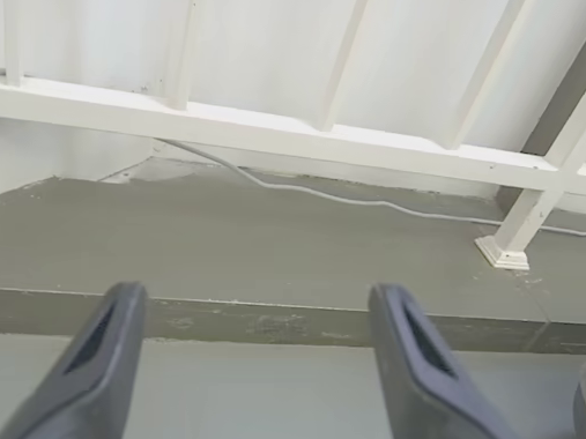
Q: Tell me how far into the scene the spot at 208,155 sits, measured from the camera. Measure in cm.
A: 92.4 cm
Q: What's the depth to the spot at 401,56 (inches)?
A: 38.5 in
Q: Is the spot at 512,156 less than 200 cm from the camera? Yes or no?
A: yes
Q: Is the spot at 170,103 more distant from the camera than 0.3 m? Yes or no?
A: yes
